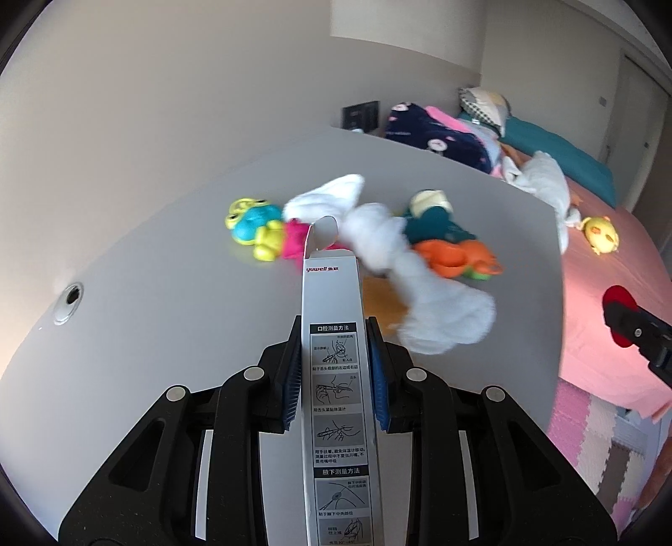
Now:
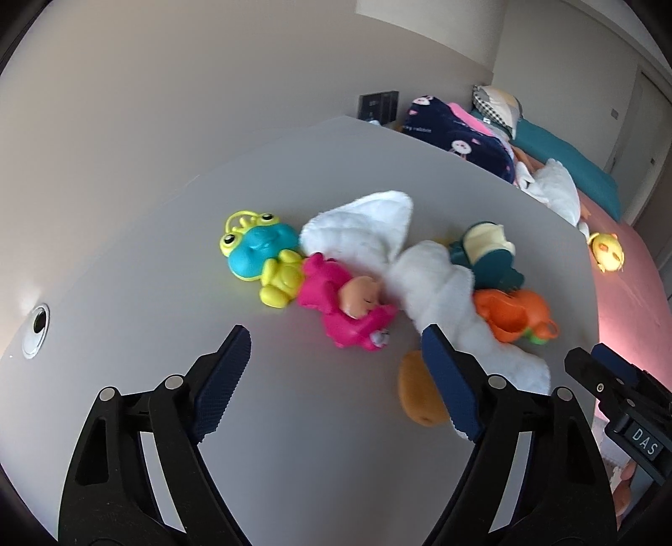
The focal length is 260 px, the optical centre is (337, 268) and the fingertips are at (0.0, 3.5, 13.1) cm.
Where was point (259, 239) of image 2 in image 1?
[254, 213]
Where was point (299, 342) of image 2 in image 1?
[282, 283]
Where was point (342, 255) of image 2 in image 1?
[312, 220]
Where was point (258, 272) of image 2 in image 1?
[253, 236]
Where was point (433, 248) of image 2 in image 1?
[373, 205]
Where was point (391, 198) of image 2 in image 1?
[349, 180]
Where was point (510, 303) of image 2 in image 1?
[450, 247]
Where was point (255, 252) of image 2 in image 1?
[251, 222]
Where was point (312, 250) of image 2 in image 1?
[290, 217]
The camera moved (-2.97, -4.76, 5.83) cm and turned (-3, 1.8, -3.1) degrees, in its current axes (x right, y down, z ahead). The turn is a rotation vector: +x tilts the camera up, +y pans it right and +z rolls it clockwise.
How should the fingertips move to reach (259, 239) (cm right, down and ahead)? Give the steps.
Match in image 1: (254, 213)
Lens distortion: small
Corrected for the turn = (254, 213) rotated by (3, -1.8, 3.1) degrees = (247, 193)
Shift in y = 193 - 239 = -46 px
Pixels from centre = 193 - 268 = -75 px
Depth = (focal length × move down - pixels from centre × move ahead) / shift = (260 × (-4.76) - (-75) × 5.83) / (-46) = (-1237.6 - (-437.25)) / (-46) = -800.35 / (-46) = 17.4 cm
Right of the camera ≈ -5.4 cm
Down from the camera ≈ -2.0 cm
From the fingertips = (right, down, depth) - fingertips = (-5.4, -2.0, 17.4) - (0.0, 3.5, 13.1) = (-5.4, -5.5, 4.3) cm
Between the fingers? no
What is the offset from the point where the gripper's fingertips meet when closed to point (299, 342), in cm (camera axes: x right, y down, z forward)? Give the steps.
Match in image 1: (282, 283)
Lens distortion: small
Corrected for the turn = (282, 283) rotated by (3, -1.8, 3.1) degrees = (273, 266)
Shift in y = 266 - 342 = -76 px
Pixels from centre = 266 - 268 = -2 px
Depth = (focal length × move down - pixels from centre × move ahead) / shift = (260 × (-4.76) - (-2) × 5.83) / (-76) = (-1237.6 - (-11.66)) / (-76) = -1225.94 / (-76) = 16.1 cm
Right of the camera ≈ -2.5 cm
Down from the camera ≈ 4.8 cm
From the fingertips = (right, down, depth) - fingertips = (-2.5, 4.8, 16.1) - (0.0, 3.5, 13.1) = (-2.5, 1.3, 3.0) cm
Between the fingers? no
